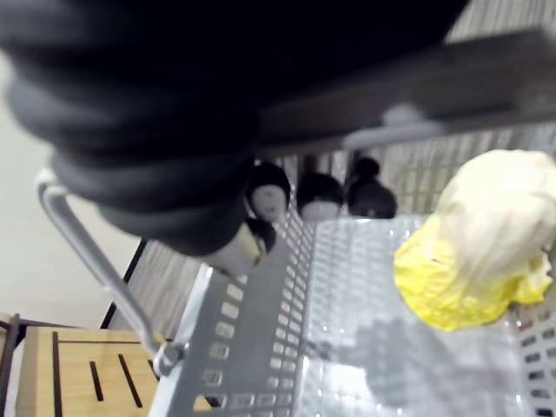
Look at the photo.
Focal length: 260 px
What's the range from the camera to the point at [507, 101]? (in centimeters) Answer: 6.3 cm
Compute the depth of the point at [342, 111] in camera coordinates. (in centimeters) Answer: 6.7 cm
Distance of the point at [334, 217] relative to the point at [342, 111]? (in centimeters) Answer: 4.6 cm
So is the point at [336, 90] further from the camera than 3 cm, would you say? Yes or no? Answer: Yes
Give the depth of the point at [334, 217] relative to the camera. (in centimeters) Answer: 10.4 cm
